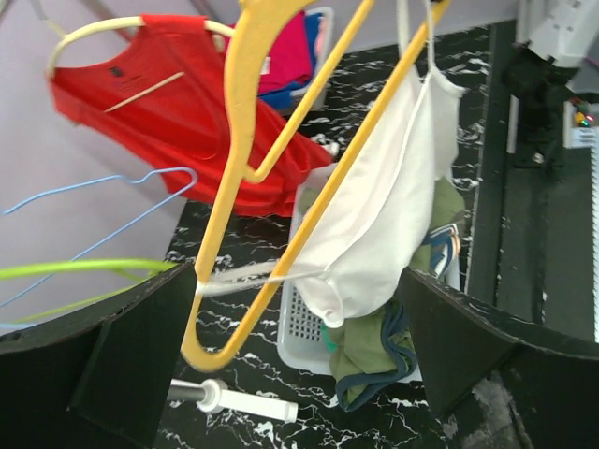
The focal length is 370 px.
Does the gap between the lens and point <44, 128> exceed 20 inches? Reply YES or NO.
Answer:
YES
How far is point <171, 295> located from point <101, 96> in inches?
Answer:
22.9
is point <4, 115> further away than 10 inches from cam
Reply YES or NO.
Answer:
YES
